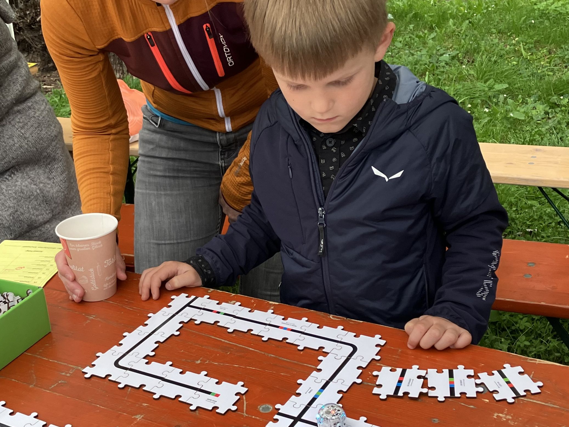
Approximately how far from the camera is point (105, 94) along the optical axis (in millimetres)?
2537

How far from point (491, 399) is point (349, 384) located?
28 cm

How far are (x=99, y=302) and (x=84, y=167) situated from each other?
67 cm

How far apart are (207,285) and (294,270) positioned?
25 centimetres

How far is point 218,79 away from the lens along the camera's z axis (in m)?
2.55

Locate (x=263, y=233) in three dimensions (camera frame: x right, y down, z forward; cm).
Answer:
(-6, 6, 221)

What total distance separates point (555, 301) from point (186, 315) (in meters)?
1.15

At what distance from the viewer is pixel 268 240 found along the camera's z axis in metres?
2.22

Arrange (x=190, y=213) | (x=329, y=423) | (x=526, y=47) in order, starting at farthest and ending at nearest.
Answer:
1. (x=526, y=47)
2. (x=190, y=213)
3. (x=329, y=423)

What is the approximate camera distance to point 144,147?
2.86 metres

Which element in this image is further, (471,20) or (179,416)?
(471,20)

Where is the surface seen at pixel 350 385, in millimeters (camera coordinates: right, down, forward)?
(131, 342, 1560)

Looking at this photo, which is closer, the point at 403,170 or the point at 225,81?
the point at 403,170

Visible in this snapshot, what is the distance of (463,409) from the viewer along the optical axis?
58.0 inches

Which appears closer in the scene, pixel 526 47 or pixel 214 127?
pixel 214 127

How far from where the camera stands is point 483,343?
3.38 metres

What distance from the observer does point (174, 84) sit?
8.36 ft

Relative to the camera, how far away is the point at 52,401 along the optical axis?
62.2 inches

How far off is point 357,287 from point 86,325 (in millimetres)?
687

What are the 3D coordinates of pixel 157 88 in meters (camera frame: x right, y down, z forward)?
(-0.44, -0.43, 2.73)

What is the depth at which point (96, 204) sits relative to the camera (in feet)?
8.07

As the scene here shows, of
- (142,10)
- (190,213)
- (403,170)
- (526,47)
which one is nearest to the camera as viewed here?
(403,170)

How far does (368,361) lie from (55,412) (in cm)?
64
